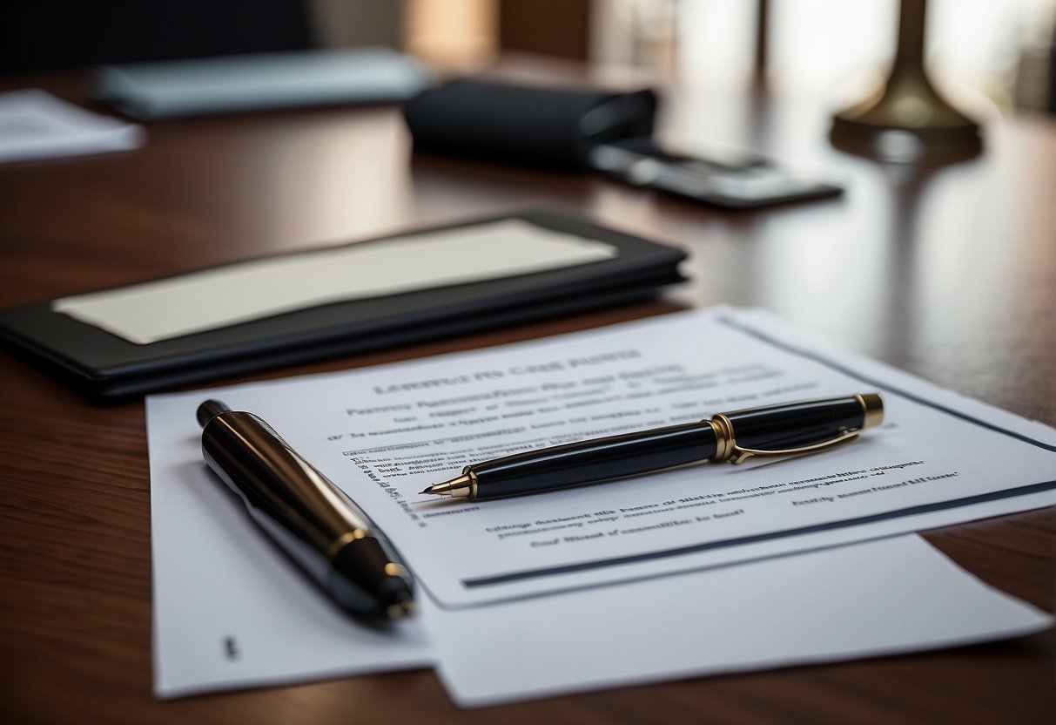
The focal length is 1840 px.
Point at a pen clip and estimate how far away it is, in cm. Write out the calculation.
Pixel: (802, 450)
Edges: (725, 458), (857, 437)
Size in pixels = sqrt((857 - 725)^2 + (458 - 437)^2) = 134 px
Actual size: about 4.0 cm
Distance = focal length * actual size / size in pixels = 1840 * 4.0 / 134 = 54.9 cm
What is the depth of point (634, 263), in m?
0.702
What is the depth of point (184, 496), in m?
0.538
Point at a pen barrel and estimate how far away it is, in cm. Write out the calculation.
Pixel: (594, 461)
Edges: (477, 482), (714, 437)
Size in pixels = sqrt((714 - 477)^2 + (482 - 437)^2) = 241 px
Actual size: about 7.0 cm
Distance = focal length * actual size / size in pixels = 1840 * 7.0 / 241 = 53.4 cm
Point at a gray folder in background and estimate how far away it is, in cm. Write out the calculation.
Pixel: (258, 81)
Edges: (94, 91), (427, 72)
Size in pixels = sqrt((427 - 94)^2 + (91 - 72)^2) = 334 px
Actual size: about 22.3 cm
Distance = focal length * actual size / size in pixels = 1840 * 22.3 / 334 = 122.9 cm
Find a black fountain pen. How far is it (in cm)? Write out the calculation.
Pixel: (672, 447)
Edges: (421, 491), (881, 412)
Size in pixels = sqrt((881 - 421)^2 + (491 - 412)^2) = 467 px
Actual size: about 13.7 cm
Distance = focal length * actual size / size in pixels = 1840 * 13.7 / 467 = 54.0 cm
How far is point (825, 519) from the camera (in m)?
0.519
